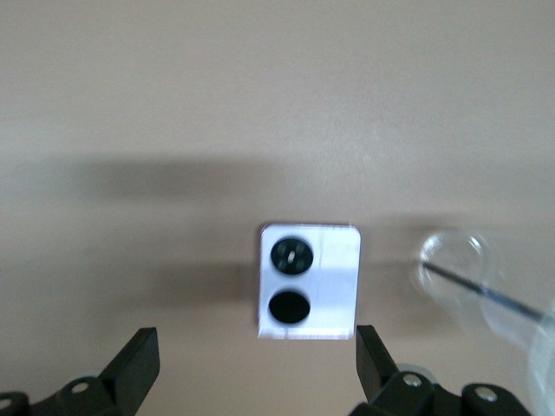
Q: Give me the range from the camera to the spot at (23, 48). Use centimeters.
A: 23.0
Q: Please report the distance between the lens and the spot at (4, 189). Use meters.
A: 0.242
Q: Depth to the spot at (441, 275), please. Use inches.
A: 10.4
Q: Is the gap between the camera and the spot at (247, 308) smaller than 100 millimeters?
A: No
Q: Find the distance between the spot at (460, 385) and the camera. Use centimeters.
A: 28.2
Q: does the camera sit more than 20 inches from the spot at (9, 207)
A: No
